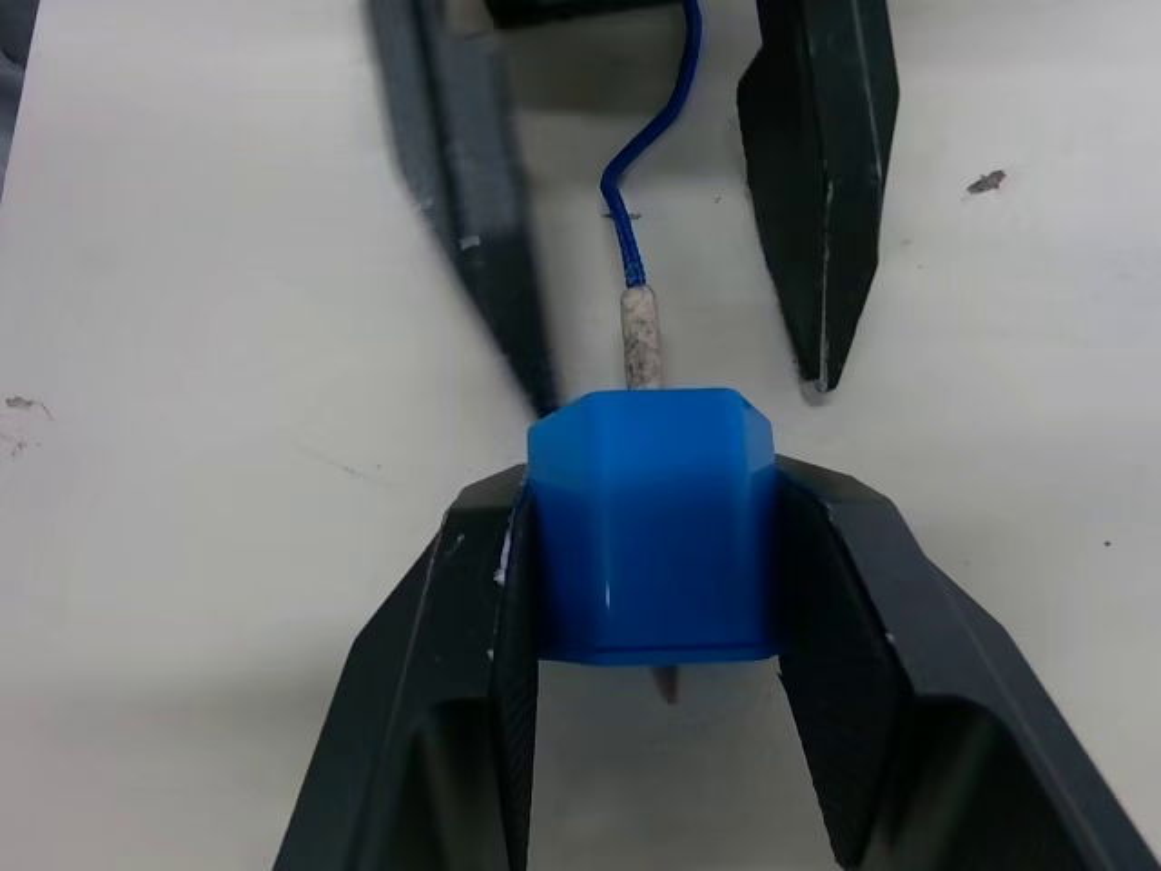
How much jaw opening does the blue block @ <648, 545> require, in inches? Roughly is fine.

The real-world width of the blue block @ <648, 545> is close to 1 inch.

